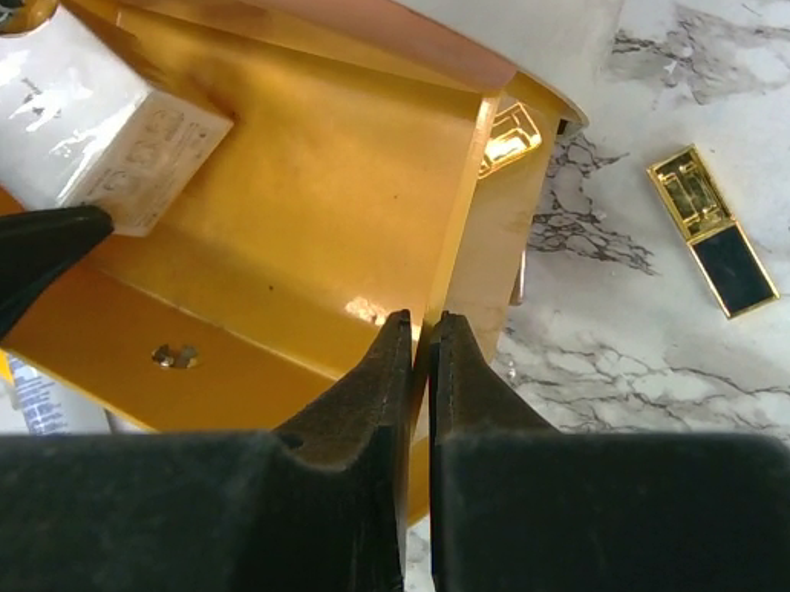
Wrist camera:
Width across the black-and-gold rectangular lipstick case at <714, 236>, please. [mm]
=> Around 22 mm
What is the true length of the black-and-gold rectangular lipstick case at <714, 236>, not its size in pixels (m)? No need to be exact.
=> Around 0.07 m
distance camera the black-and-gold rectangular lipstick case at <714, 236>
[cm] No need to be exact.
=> Around 25 cm
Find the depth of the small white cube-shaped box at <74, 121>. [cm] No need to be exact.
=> Around 19 cm
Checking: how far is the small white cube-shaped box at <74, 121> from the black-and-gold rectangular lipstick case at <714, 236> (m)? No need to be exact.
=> Around 0.25 m
